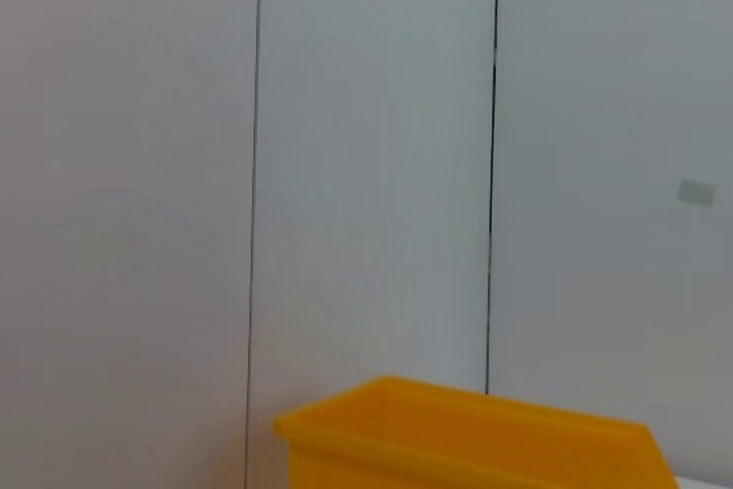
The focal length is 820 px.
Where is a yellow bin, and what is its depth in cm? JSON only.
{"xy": [464, 435], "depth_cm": 54.7}
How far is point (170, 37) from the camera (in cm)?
49.4
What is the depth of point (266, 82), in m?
0.570
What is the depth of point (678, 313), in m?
0.779
